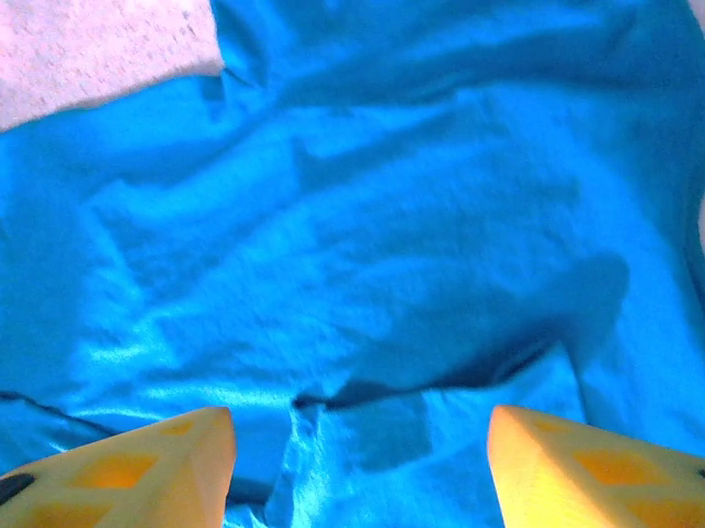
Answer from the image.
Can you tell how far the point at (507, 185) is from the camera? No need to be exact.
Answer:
171 mm.
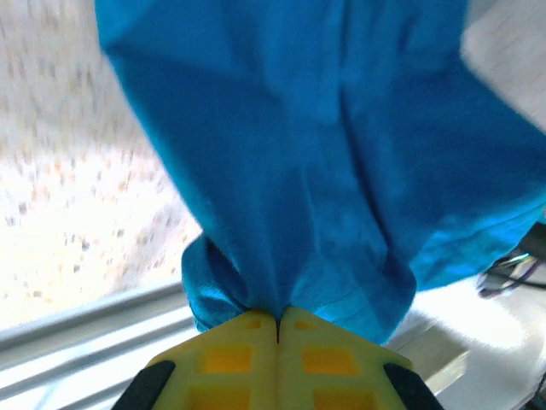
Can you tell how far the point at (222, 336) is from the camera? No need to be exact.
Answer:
73 mm.
